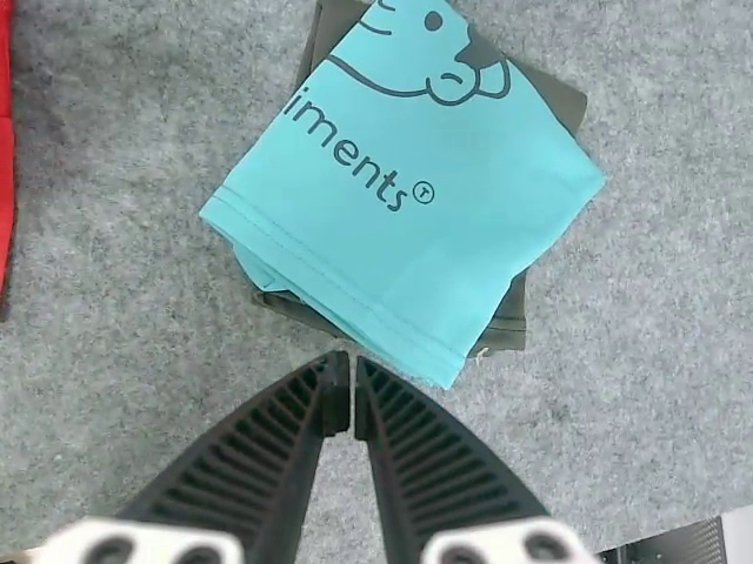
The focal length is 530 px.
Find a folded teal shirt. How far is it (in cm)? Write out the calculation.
Pixel: (412, 176)
Opposite edges: (293, 95), (514, 275)
Size in the image = √((514 - 293)² + (275 - 95)²) = 285 px
True size ≈ 13.8 cm
Depth = focal length × true size / size in the image = 530 × 13.8 / 285 = 25.7 cm
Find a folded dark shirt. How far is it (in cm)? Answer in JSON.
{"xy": [547, 99], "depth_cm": 29.7}
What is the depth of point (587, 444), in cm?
34.7
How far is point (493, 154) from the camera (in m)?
0.278
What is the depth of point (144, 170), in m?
0.266
